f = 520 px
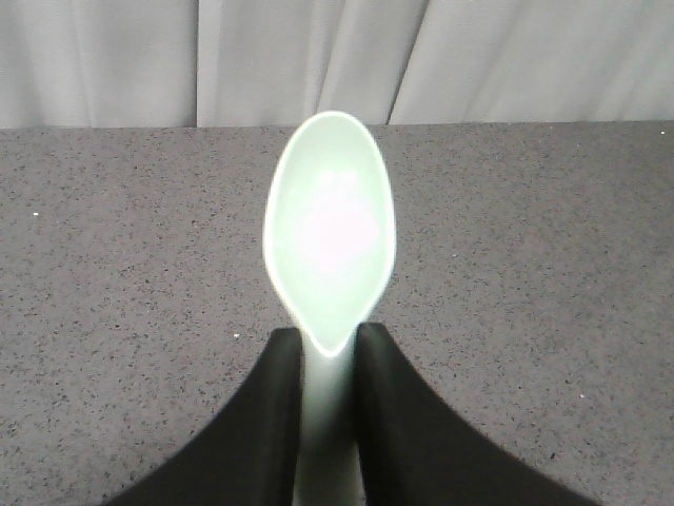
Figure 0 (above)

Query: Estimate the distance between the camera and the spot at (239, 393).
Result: 9 cm
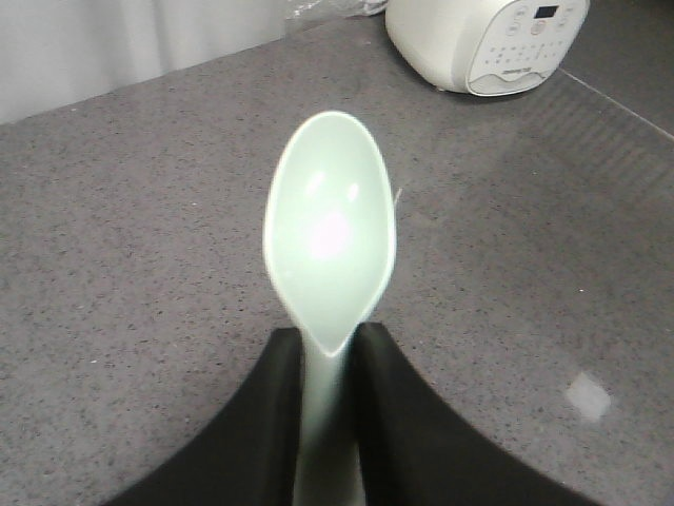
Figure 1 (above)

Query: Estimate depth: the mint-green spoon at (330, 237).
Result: 14 cm
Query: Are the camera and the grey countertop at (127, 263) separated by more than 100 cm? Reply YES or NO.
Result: NO
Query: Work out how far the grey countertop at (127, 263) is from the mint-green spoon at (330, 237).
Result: 36 cm
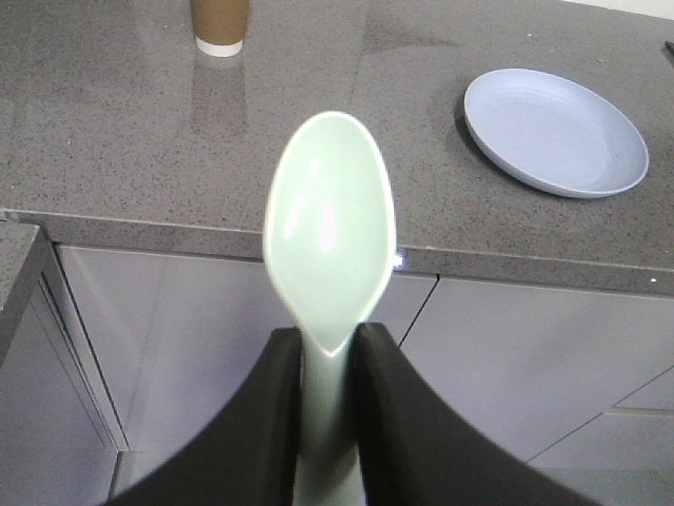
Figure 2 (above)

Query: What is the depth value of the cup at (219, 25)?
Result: 63 cm
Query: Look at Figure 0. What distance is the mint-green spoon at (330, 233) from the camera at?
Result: 14 cm
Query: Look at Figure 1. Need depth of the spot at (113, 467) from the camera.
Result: 35 cm
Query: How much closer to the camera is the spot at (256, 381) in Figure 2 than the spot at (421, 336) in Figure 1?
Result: 36 cm
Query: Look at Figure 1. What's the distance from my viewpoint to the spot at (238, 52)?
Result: 69 cm
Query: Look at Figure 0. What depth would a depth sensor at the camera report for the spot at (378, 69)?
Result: 58 cm
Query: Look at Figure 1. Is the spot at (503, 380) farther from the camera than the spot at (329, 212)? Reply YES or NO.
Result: YES
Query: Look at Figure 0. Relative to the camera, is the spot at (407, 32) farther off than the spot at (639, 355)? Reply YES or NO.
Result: YES
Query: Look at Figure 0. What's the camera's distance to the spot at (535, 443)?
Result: 41 cm
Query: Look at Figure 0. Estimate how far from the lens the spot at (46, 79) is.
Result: 51 cm
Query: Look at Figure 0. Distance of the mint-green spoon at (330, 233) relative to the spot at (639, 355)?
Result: 46 cm
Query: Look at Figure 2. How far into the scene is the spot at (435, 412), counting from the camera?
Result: 8 cm
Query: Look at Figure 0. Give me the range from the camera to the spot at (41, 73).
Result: 51 cm
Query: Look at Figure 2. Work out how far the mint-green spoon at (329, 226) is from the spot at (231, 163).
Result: 43 cm
